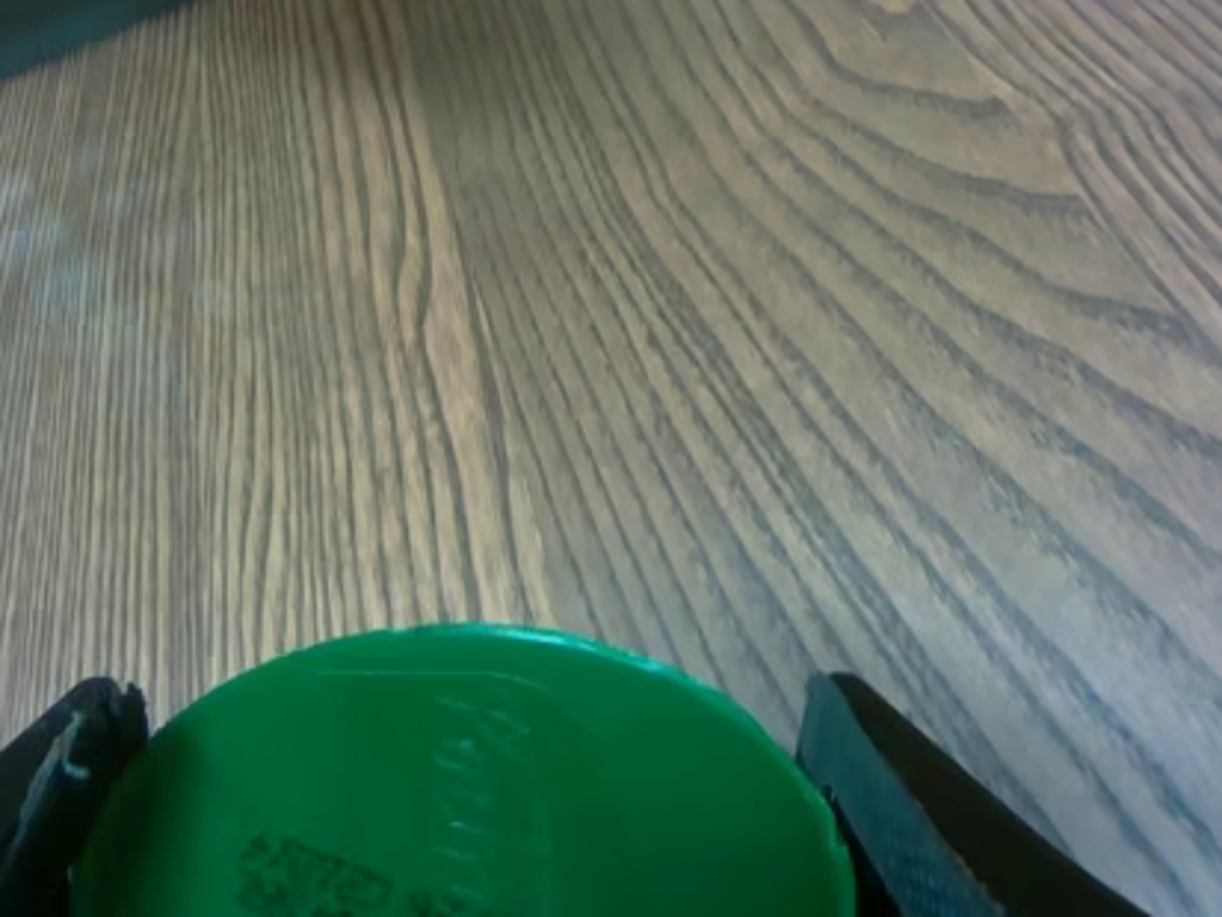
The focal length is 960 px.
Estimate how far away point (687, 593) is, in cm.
16.9
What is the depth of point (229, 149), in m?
0.281
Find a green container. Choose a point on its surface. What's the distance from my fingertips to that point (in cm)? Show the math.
Where the fingertips would meet: at (495, 733), depth ≈ 9.5 cm
Green container: at (477, 770), depth ≈ 7.7 cm
Ahead = object depth − fingertip depth = 7.7 − 9.5 = -1.8 cm
Right of the fingertips ≈ -0.1 cm
Down from the fingertips ≈ -0.4 cm
Distance = √(ahead² + right² + down²) = √((-1.8)² + (-0.1)² + (-0.4)²) = 1.8 cm
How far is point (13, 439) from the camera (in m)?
0.247
